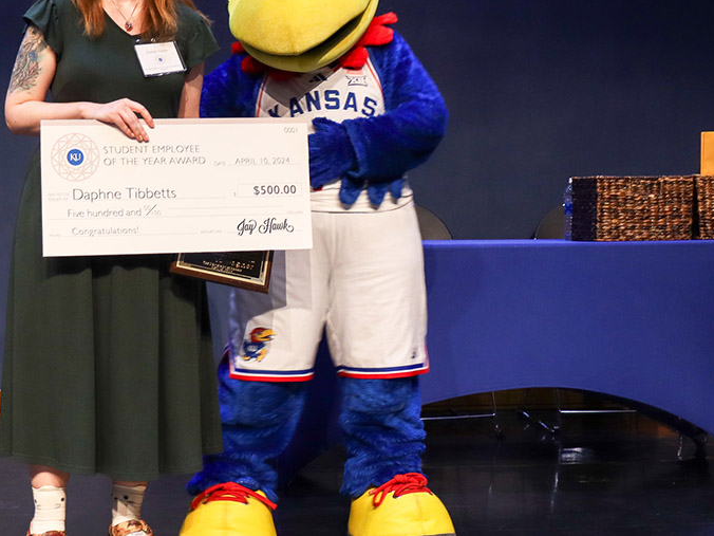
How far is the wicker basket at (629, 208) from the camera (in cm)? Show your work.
Edges: (565, 208), (693, 208)
Real size ≈ 39.6 cm
Size in the image = 693 − 565 = 128 px
Focal length ≈ 1000 px
Depth = focal length × real size / size in the image = 1000 × 39.6 / 128 = 309.4 cm
